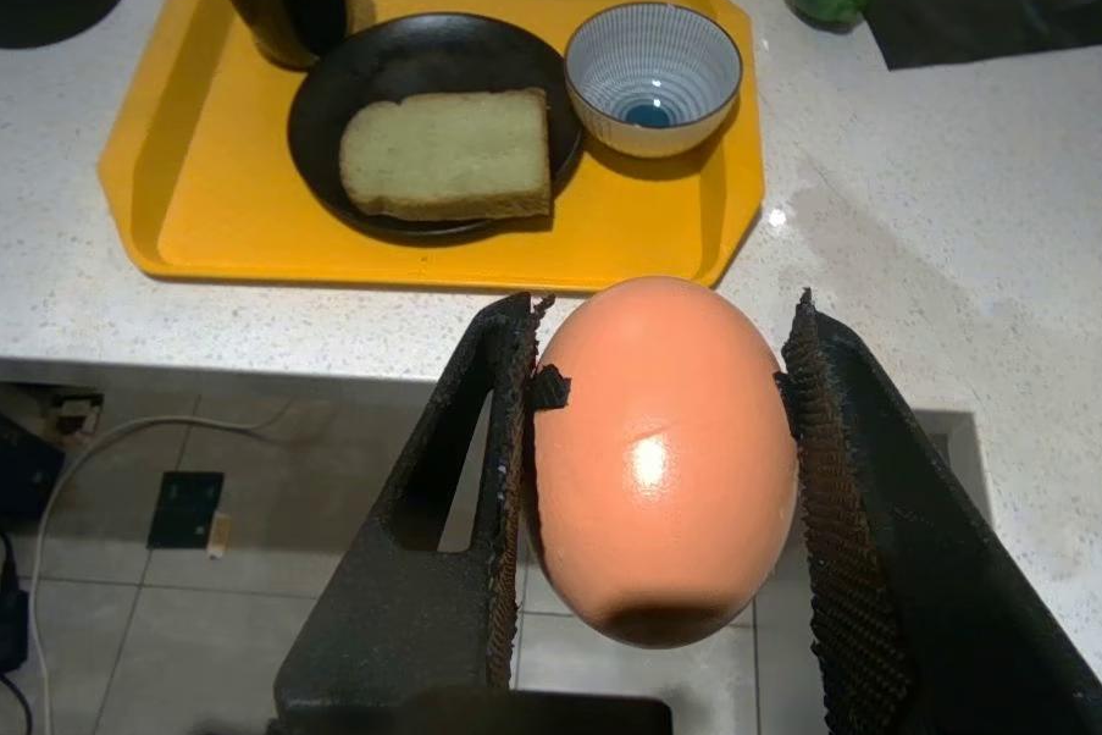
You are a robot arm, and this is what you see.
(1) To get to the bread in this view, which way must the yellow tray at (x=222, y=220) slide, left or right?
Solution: Right.
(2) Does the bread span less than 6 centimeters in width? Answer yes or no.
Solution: No.
